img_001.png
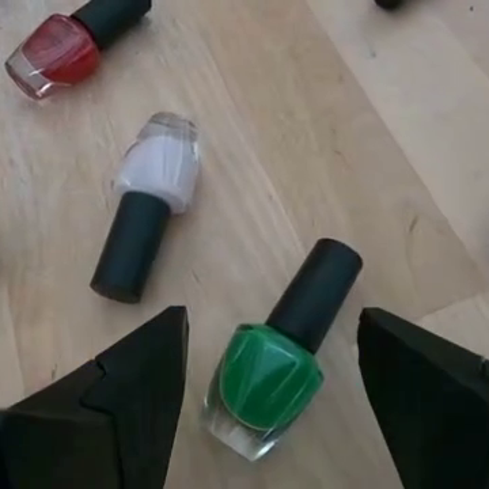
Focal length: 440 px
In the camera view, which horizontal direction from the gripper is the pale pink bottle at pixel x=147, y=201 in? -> left
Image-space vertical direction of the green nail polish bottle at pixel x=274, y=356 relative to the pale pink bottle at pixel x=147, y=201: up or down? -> down
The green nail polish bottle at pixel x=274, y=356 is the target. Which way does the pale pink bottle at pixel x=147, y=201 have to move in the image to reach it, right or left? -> right
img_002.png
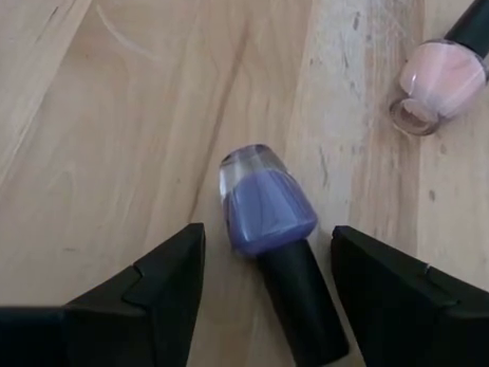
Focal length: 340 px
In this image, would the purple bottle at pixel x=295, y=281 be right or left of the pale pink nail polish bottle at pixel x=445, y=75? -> left
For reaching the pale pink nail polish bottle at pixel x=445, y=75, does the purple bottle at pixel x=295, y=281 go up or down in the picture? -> up
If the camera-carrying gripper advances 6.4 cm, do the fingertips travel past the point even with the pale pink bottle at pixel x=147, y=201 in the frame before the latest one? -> yes
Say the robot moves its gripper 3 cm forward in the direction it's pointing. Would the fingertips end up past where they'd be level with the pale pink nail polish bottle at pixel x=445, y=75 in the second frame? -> yes
